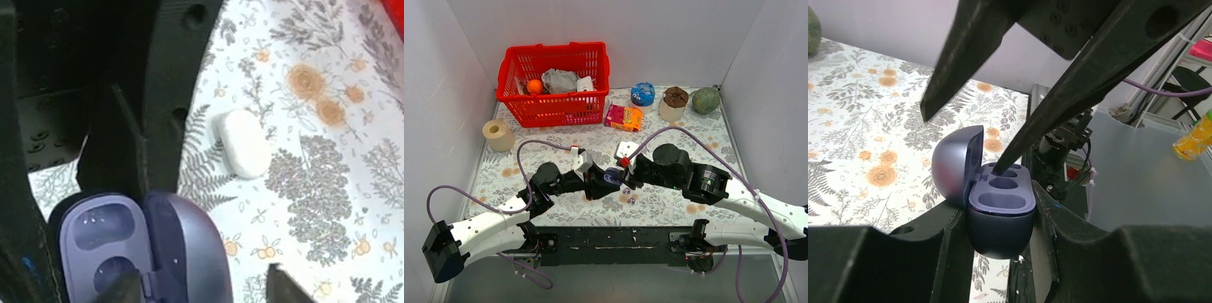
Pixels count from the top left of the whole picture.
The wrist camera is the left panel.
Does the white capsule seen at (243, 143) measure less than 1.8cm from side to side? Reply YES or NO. NO
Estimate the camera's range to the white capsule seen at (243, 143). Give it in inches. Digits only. 18.4
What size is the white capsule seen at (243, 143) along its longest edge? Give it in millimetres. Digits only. 66
